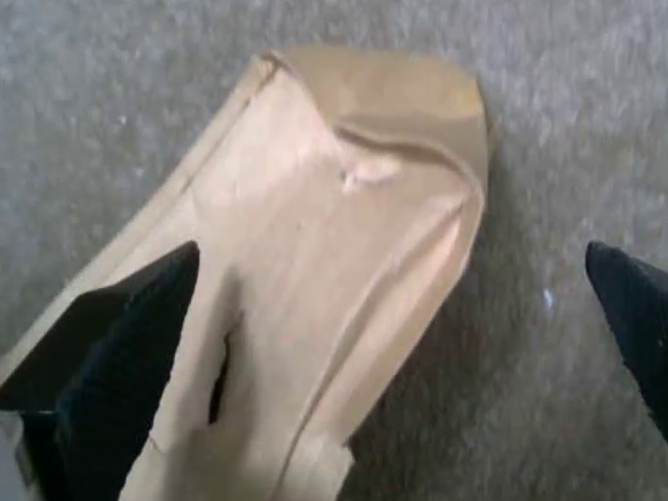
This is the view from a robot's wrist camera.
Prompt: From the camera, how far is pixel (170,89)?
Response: 22.9 centimeters

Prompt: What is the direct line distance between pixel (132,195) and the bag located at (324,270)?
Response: 12.8 centimeters

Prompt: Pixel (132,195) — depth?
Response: 20.6 centimeters

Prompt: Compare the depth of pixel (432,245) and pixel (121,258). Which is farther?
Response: Pixel (121,258)

